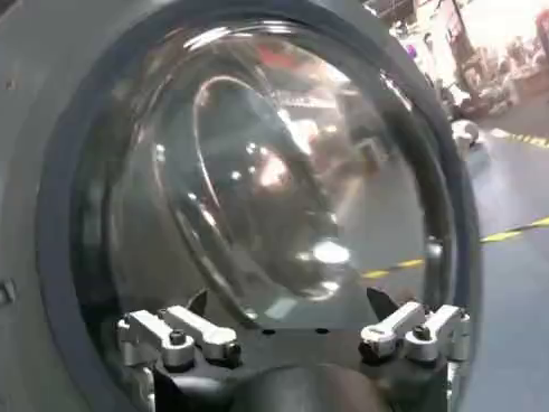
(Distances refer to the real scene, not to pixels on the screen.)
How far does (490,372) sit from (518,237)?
818mm

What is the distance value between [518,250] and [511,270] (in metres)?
0.167

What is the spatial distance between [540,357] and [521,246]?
67.5 cm

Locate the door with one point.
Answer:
(252,190)

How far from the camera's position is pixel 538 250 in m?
1.316

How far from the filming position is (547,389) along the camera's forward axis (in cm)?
75.2

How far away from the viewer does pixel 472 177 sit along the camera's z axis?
288.6 cm

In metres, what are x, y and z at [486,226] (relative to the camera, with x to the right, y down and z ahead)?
(1.016, 0.099, 1.757)

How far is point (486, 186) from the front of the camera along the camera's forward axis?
2.450m

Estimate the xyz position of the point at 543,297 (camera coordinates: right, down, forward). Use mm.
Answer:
(772, 261, 1046)

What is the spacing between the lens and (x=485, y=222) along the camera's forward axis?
6.004 feet

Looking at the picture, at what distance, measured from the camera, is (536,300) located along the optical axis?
104.5cm

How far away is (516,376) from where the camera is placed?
0.822 metres

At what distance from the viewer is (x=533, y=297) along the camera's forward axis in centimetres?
106.8
